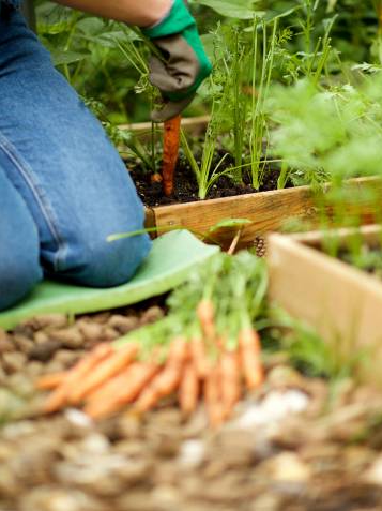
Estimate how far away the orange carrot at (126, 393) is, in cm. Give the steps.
Opposite edges: (86, 413), (158, 365)
Physical size ≈ 9.6 cm
Apparent size = √((158 - 86)² + (413 - 365)²) = 87 px
Focal length ≈ 1670 px
Depth = focal length × physical size / apparent size = 1670 × 9.6 / 87 = 184.3 cm
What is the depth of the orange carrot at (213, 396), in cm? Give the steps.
Opposite edges: (211, 368), (217, 425)
Physical size ≈ 6.3 cm
Apparent size = √((217 - 211)² + (425 - 368)²) = 57 px
Depth = focal length × physical size / apparent size = 1670 × 6.3 / 57 = 184.6 cm
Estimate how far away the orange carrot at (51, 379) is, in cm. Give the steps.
Opposite edges: (36, 382), (66, 376)
Physical size ≈ 3.5 cm
Apparent size = √((66 - 36)² + (382 - 376)²) = 31 px
Depth = focal length × physical size / apparent size = 1670 × 3.5 / 31 = 188.5 cm
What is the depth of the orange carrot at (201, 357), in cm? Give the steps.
Opposite edges: (193, 335), (204, 377)
Physical size ≈ 4.8 cm
Apparent size = √((204 - 193)² + (377 - 335)²) = 43 px
Depth = focal length × physical size / apparent size = 1670 × 4.8 / 43 = 186.4 cm
